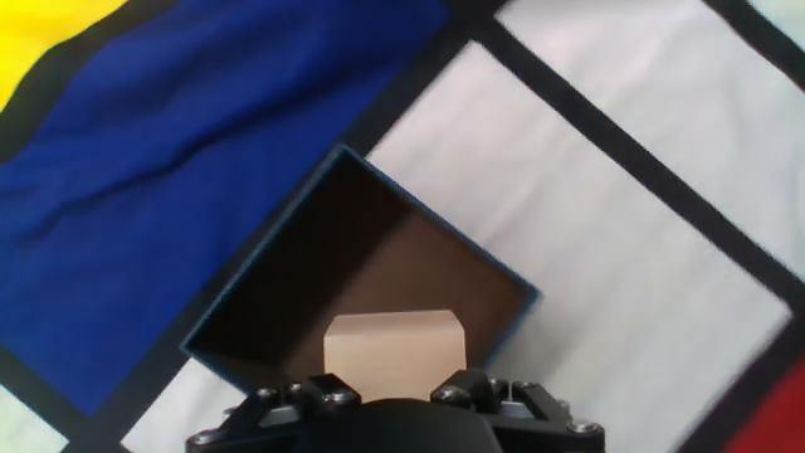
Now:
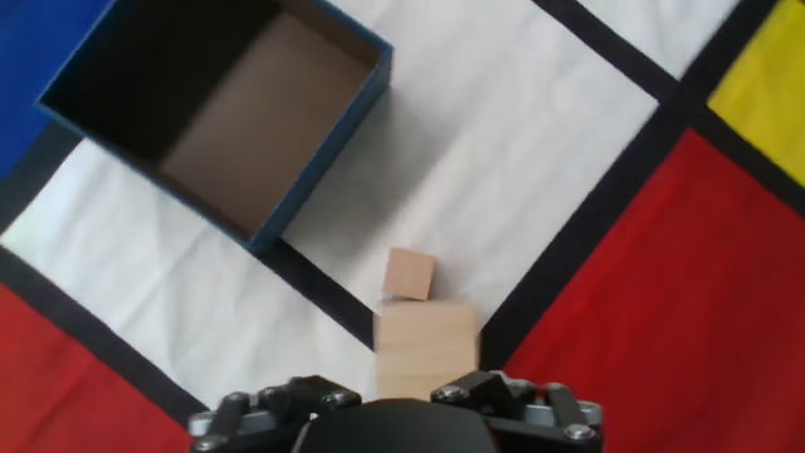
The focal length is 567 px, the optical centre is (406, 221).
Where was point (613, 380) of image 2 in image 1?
out of view
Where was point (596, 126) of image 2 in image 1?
[623, 232]
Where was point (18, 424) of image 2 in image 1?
out of view
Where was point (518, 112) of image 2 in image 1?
[550, 226]
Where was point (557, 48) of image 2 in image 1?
[580, 164]
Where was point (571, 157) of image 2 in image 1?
[603, 263]
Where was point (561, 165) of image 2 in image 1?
[594, 271]
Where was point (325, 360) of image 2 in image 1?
out of view
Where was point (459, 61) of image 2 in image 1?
[492, 185]
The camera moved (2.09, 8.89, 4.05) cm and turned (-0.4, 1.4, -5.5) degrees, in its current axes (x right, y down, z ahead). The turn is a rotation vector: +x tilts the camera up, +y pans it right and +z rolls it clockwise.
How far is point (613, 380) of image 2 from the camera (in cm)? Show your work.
In image 1: out of view, so can't triangulate
Depth ≈ 40.0 cm
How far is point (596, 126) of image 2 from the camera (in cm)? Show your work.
In image 1: (623, 232)
Lens distortion: small
Corrected for the turn = (623, 232) rotated by (0.4, -1.4, 5.5) degrees = (605, 248)
Shift in y = 248 - 126 = 122 px
Pixels from centre = 248 - 221 = 27 px
Depth = (focal length × move down - pixels from centre × move ahead) / shift = (567 × 8.89 - 27 × 4.05) / 122 = (5040.63 - 109.35) / 122 = 4931.28 / 122 = 40.4 cm
